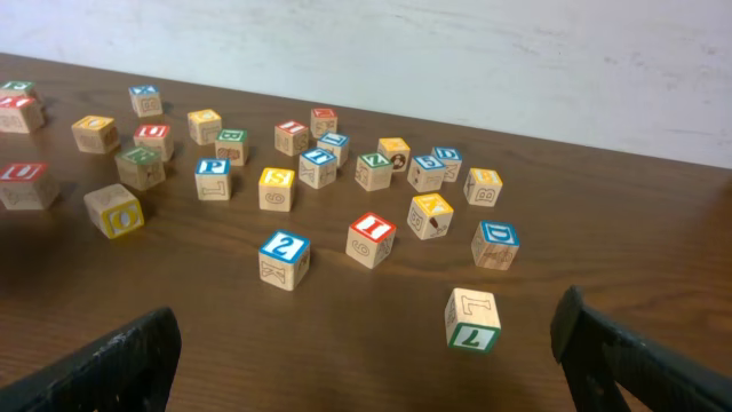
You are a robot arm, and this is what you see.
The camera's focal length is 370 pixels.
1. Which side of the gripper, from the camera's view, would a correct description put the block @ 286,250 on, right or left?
left
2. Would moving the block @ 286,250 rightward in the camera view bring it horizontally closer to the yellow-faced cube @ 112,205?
no
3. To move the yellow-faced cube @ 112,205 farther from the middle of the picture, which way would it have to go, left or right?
left
